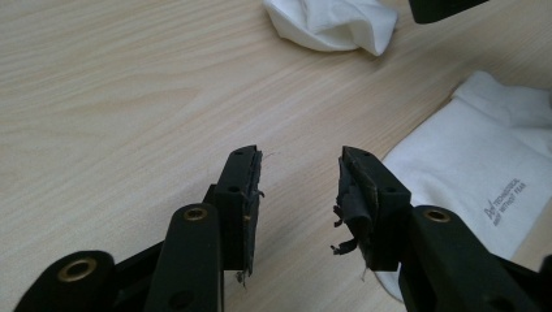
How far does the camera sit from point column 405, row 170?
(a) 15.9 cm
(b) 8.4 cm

a

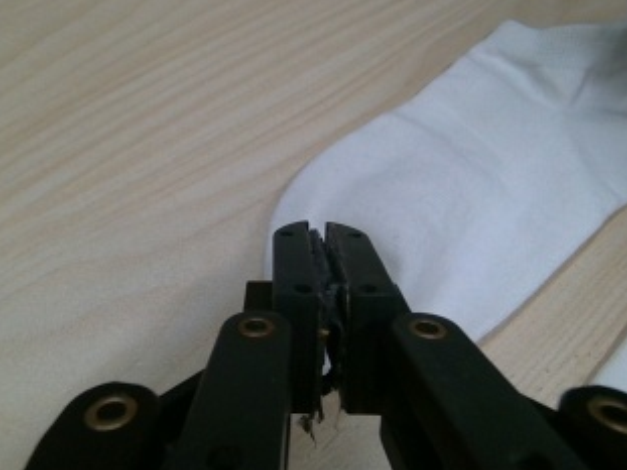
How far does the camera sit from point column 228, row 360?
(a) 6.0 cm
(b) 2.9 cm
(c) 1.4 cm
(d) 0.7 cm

a

